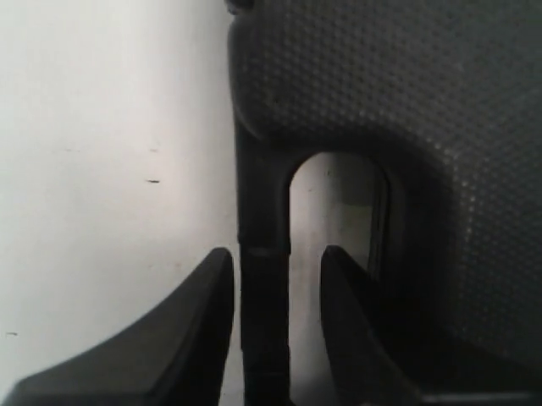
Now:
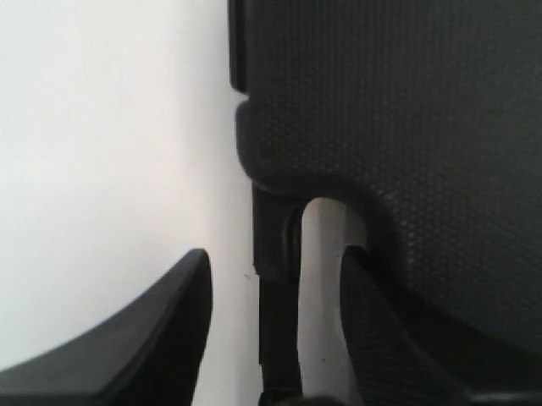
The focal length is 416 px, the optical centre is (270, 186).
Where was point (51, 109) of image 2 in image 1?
out of view
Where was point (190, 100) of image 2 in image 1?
out of view
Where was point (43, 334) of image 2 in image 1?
out of view
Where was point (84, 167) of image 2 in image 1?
out of view
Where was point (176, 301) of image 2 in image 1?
on the gripper
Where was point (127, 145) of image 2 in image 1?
out of view
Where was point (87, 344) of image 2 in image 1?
on the gripper
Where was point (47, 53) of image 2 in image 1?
out of view
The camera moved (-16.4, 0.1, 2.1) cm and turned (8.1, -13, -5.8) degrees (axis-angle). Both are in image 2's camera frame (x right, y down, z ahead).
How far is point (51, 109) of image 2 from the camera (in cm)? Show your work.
Match in image 1: out of view, so can't triangulate
Depth ≈ 18.9 cm
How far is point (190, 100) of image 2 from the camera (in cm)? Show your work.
Match in image 1: out of view, so can't triangulate
Depth ≈ 17.0 cm
